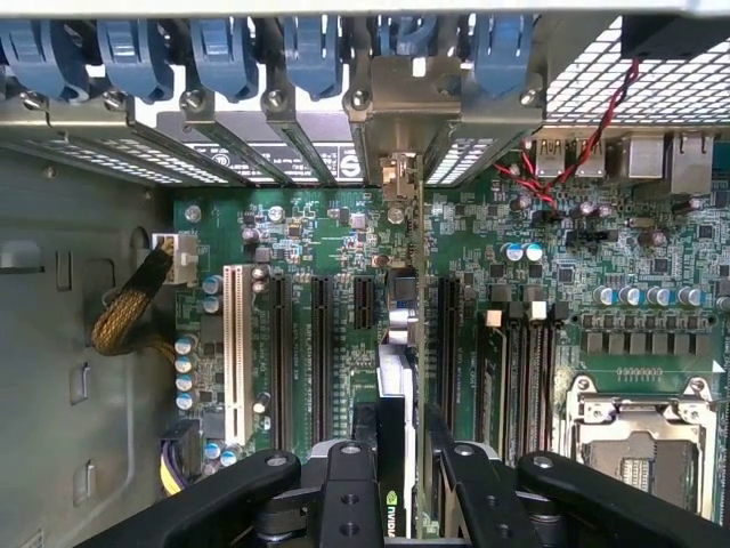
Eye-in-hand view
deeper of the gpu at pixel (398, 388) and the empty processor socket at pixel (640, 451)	the empty processor socket
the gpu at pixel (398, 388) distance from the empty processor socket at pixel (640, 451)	15 cm
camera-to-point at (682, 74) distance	13 cm
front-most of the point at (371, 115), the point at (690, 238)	the point at (371, 115)
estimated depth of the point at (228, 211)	22 cm
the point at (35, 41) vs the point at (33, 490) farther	the point at (33, 490)
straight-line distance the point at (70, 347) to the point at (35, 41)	11 cm
